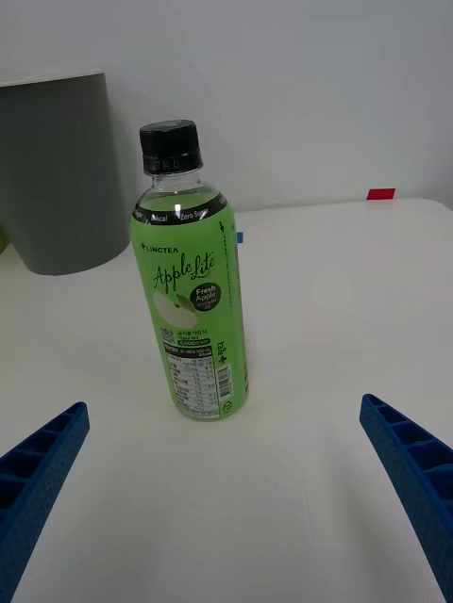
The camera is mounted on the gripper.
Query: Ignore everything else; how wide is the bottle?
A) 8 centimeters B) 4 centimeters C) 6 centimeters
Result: C) 6 centimeters
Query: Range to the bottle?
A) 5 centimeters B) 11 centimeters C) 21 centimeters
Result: C) 21 centimeters
